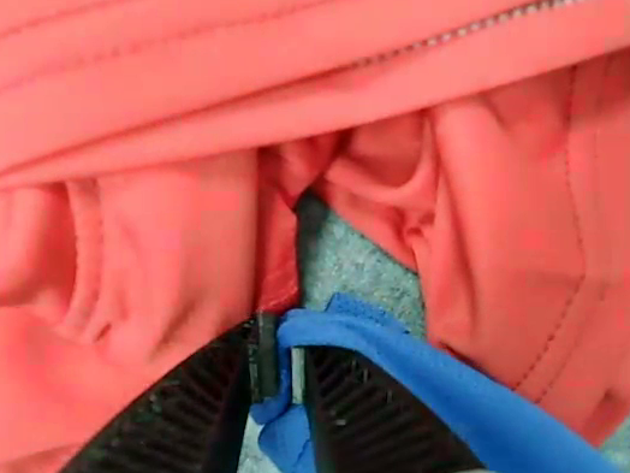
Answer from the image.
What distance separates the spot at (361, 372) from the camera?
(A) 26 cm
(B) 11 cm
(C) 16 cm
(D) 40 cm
B
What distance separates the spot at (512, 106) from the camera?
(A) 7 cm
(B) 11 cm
B
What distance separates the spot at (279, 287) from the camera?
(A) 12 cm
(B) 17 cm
A
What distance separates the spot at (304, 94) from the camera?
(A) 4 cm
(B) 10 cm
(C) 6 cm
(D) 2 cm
B
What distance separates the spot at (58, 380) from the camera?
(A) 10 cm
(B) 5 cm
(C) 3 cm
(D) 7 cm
A
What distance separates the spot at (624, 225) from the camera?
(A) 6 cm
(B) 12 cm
B
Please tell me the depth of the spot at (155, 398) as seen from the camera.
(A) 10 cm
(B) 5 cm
A
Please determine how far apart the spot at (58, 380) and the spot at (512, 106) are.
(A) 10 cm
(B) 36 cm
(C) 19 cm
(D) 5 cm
A
